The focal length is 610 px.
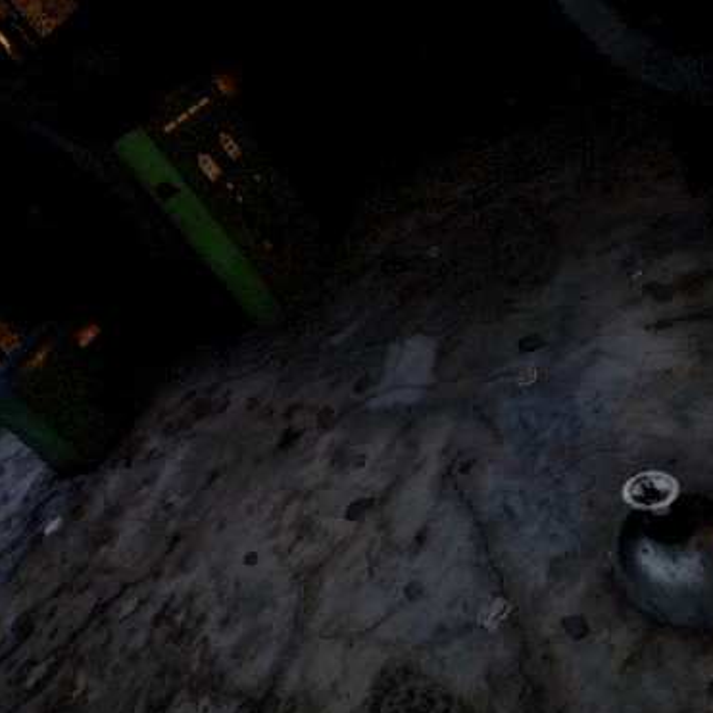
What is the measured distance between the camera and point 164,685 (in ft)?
12.4

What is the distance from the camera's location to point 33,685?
450 centimetres

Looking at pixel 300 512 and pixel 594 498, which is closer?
pixel 594 498

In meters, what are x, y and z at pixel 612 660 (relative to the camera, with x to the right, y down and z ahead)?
(0.97, 1.12, 2.49)

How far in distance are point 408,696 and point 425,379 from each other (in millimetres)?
2064

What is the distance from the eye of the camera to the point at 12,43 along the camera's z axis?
263 inches

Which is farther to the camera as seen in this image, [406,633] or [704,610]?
[406,633]

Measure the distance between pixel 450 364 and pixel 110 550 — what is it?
123 inches

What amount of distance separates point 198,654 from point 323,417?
5.61 ft

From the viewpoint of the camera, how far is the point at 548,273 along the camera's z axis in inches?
178

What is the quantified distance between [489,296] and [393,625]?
99.0 inches

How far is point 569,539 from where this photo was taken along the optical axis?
2932 millimetres

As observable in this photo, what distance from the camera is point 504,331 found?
4.32m

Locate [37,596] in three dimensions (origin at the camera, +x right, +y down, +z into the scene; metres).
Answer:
(-2.59, 1.90, 5.35)

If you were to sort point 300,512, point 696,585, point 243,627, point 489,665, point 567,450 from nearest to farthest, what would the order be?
1. point 696,585
2. point 489,665
3. point 567,450
4. point 243,627
5. point 300,512

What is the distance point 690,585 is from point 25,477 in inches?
291

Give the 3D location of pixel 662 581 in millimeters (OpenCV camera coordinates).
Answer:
(1123, 803, 2373)

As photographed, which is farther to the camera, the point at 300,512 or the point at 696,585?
the point at 300,512

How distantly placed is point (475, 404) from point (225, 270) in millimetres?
3301

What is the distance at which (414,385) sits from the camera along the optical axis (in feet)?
14.7

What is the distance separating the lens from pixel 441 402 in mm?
4164

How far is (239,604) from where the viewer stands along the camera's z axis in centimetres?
390

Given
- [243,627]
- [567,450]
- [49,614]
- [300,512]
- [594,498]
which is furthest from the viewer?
[49,614]
